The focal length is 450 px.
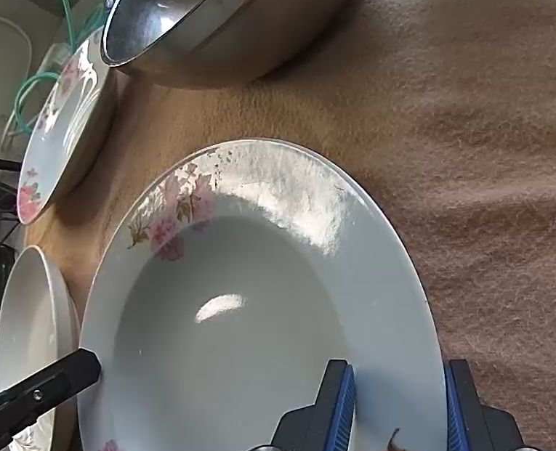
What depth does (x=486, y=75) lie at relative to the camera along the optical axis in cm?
14.0

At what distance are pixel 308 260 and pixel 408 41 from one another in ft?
0.320

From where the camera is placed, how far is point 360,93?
17.4 centimetres

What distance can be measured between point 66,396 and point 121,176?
0.149 m

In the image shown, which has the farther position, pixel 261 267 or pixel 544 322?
pixel 261 267

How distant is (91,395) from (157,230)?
3.82 inches

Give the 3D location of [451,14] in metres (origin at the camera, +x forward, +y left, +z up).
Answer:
(0.157, -0.064, 0.087)

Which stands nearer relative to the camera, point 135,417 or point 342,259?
point 342,259

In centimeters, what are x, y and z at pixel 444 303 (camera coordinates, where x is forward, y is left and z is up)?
(12.9, -5.0, -2.4)

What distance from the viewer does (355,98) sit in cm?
17.5

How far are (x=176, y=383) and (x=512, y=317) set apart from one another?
0.149 meters

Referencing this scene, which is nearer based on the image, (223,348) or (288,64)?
(223,348)

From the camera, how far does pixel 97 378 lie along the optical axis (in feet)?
0.697

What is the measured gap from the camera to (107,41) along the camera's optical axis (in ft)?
0.684

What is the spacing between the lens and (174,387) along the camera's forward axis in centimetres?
19.6

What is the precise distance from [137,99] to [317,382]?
0.252 metres

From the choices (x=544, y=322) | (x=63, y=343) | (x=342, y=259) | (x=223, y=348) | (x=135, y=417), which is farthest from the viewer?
(x=63, y=343)

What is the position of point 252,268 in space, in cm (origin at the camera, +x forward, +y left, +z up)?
(17.2, 1.0, -1.6)

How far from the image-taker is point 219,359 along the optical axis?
0.592 feet

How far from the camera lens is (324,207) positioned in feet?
0.461

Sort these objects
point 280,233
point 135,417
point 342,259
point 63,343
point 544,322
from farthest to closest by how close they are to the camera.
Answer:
point 63,343 → point 135,417 → point 280,233 → point 342,259 → point 544,322

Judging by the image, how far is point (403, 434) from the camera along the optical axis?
0.341 feet

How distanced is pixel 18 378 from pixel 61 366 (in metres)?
0.215
